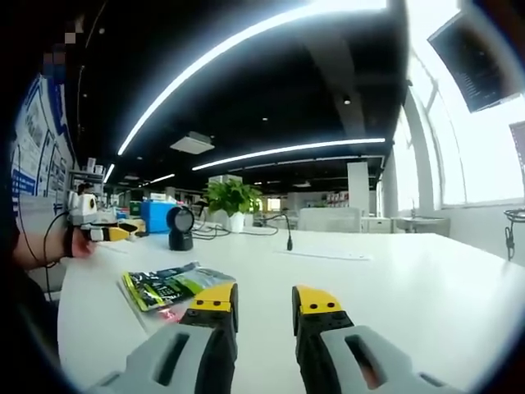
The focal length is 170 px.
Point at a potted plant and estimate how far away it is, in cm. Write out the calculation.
Position in the image: (234, 197)
Opposite edges: (207, 191), (248, 212)
Size in pixels = √((248 - 207)² + (212 - 191)²) = 46 px
Real size ≈ 26.6 cm
Distance = focal length · real size / size in pixels = 170 · 26.6 / 46 = 98.3 cm
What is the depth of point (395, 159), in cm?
322.5
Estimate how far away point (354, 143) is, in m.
3.950
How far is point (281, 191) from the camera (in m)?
5.448
